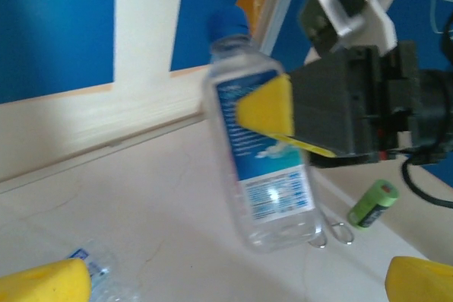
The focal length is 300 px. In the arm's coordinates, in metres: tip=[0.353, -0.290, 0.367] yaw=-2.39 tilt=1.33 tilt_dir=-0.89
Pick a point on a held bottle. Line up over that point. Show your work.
Held bottle: pixel (266, 170)
Spot straight below the gripper: below the image
Error right in the image ≈ 0.028 m
Error up in the image ≈ 0.090 m
Image right, in the arm's axes = (cos(yaw), sin(yaw)) = (cos(-2.39), sin(-2.39)) = (-0.731, -0.683)
Image up, in the arm's axes = (-sin(yaw), cos(yaw)) = (0.683, -0.731)
Move = error right * image right + error up * image up = 0.028 * (-0.731, -0.683) + 0.090 * (0.683, -0.731) = (0.041, -0.085) m
Target = tip + move = (0.353, -0.290) + (0.041, -0.085) = (0.394, -0.375) m
Distance to move = sqrt(0.041^2 + (-0.085)^2) = 0.094 m
Lined up before the move (within 0.02 m)? 0.094 >= 0.02, so no
